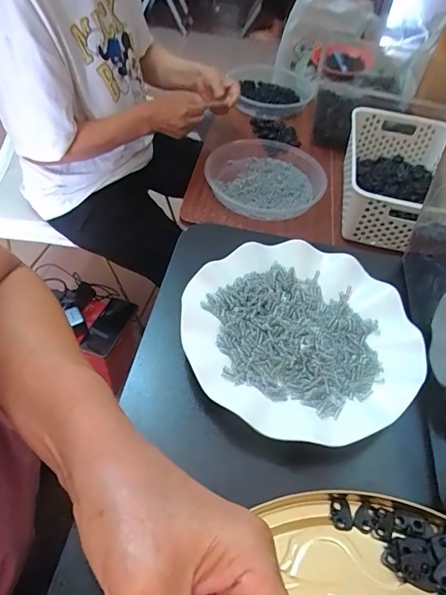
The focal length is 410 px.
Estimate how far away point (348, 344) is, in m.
0.322
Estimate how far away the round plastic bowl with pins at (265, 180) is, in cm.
83.1
